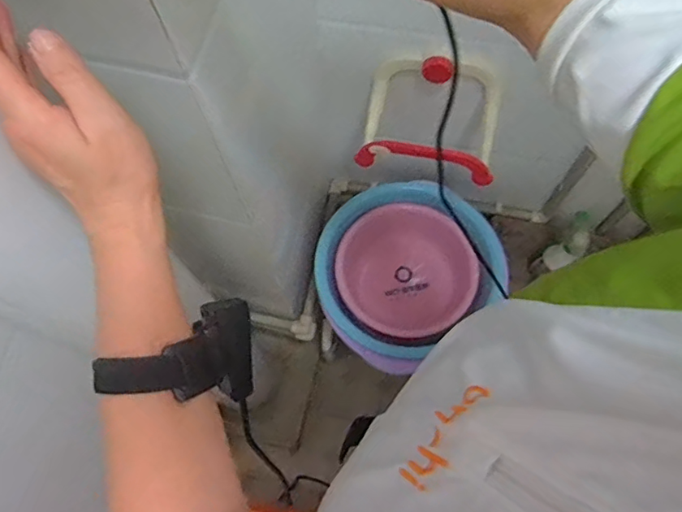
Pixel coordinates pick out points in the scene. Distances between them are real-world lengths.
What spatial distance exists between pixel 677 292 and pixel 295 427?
1344 mm

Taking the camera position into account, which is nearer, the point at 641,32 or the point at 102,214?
the point at 641,32

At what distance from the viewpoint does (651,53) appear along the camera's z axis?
24.2 cm

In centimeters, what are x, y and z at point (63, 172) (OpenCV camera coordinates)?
(-15.8, -4.8, 30.5)

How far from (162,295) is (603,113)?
0.268 meters

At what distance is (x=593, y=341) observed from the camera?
0.828 ft

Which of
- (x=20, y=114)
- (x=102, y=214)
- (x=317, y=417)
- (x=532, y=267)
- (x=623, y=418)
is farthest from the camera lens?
(x=317, y=417)

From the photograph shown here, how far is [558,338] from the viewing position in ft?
0.881

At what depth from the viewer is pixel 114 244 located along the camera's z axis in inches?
12.94

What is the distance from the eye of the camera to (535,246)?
1.286m

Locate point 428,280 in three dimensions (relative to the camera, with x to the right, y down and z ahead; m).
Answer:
(0.196, 0.056, 1.197)

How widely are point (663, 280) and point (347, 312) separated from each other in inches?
34.25

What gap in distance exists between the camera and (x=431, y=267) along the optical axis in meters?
1.195

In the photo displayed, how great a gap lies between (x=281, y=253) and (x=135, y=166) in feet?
2.714

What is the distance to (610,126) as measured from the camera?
26.0 cm

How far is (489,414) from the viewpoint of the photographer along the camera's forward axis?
294 mm

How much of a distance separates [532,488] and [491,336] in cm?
10.5

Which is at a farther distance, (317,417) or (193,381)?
(317,417)

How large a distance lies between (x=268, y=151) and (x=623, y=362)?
2.894 ft

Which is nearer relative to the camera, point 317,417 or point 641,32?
point 641,32

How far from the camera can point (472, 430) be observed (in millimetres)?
295

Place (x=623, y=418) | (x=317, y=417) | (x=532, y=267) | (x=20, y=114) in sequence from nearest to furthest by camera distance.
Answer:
(x=623, y=418), (x=20, y=114), (x=532, y=267), (x=317, y=417)

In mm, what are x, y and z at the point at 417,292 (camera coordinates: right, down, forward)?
(172, 81, 1196)
